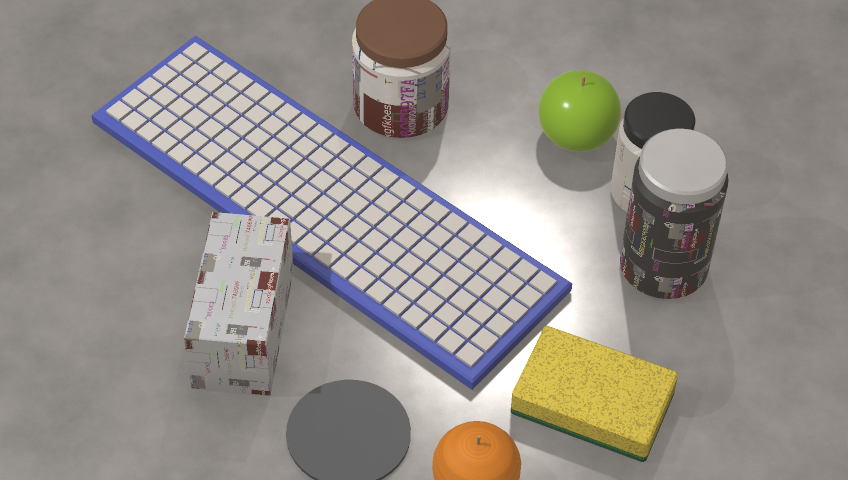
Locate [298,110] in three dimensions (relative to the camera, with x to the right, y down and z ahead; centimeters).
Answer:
(-11.1, -11.4, 162.4)

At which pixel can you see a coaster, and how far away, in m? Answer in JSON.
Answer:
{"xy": [348, 432], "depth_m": 1.434}

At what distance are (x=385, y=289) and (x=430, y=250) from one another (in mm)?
55

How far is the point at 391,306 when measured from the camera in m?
1.493

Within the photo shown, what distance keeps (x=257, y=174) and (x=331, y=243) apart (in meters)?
0.101

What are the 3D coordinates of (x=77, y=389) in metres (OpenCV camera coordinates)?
(-0.274, 0.118, 1.459)

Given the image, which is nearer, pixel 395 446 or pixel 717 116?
pixel 395 446

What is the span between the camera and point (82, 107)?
164.6 cm

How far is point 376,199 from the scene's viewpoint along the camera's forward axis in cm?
156.7

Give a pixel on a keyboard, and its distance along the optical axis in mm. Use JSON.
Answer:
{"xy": [337, 209], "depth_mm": 1555}

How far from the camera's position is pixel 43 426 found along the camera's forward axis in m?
1.438

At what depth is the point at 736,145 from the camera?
1.629 meters

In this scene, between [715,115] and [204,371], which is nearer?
[204,371]

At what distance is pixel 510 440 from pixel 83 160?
1.580 ft

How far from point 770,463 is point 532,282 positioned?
0.792ft

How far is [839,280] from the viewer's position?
5.047 ft

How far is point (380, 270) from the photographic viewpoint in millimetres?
1516

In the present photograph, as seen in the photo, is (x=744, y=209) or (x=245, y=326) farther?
(x=744, y=209)

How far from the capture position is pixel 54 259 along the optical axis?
153.9 centimetres
